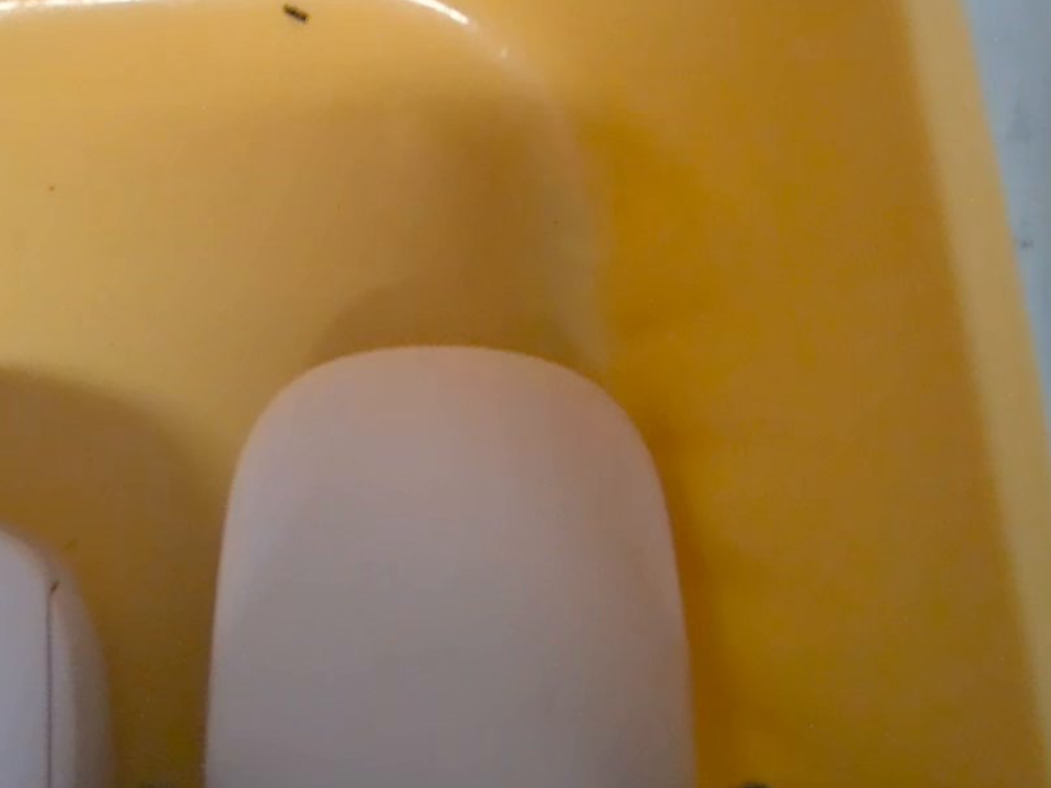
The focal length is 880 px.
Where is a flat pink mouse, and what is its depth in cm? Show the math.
Location: (439, 591)
Endpoints: (207, 733), (692, 748)
Apparent span = √((692 - 207)² + (748 - 733)²) = 485 px
True span ≈ 5.5 cm
Depth = focal length × true span / apparent span = 880 × 5.5 / 485 = 10.0 cm
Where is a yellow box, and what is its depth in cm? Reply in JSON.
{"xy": [905, 234], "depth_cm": 7.5}
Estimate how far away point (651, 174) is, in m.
0.116
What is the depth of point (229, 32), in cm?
12.7
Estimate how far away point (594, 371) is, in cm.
12.8
